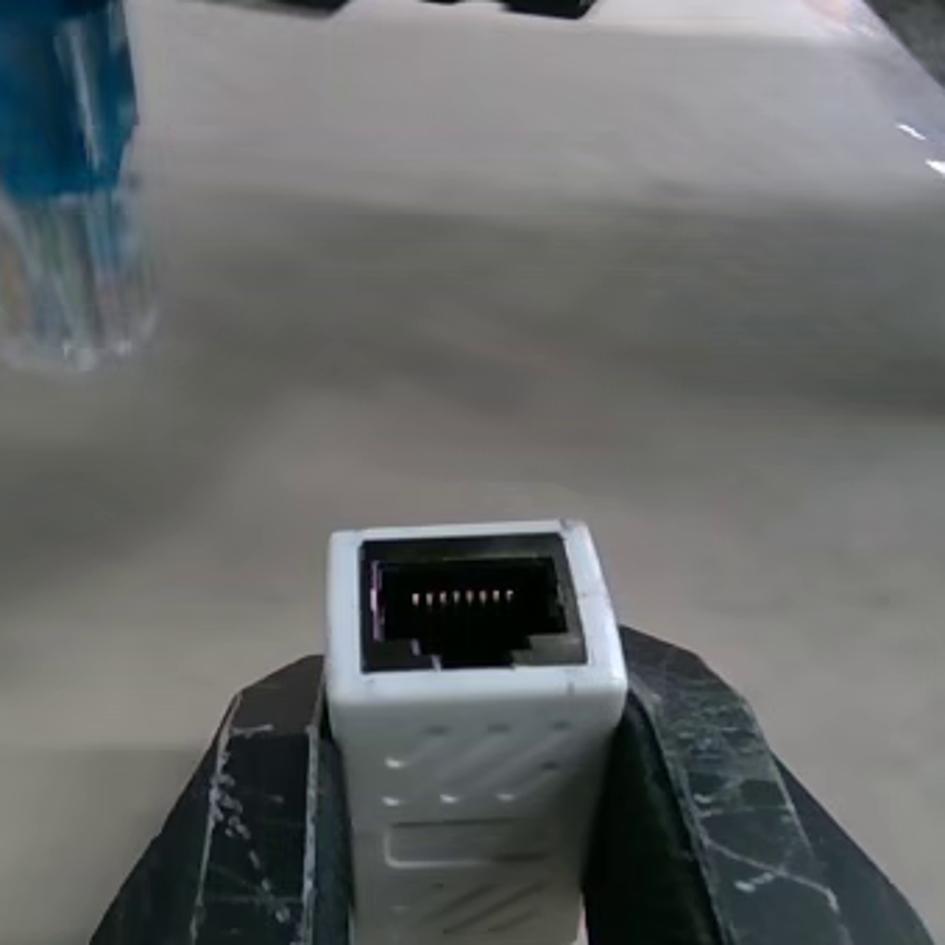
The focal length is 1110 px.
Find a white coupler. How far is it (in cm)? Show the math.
Pixel: (469, 717)
Opposite edges: (338, 743), (611, 730)
Span in pixels = sqrt((611 - 338)^2 + (743 - 730)^2) = 273 px
Real span ≈ 1.9 cm
Distance from the camera = focal length * real span / span in pixels = 1110 * 1.9 / 273 = 7.7 cm
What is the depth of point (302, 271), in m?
0.177
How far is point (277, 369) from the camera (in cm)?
15.8
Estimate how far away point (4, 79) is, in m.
0.104
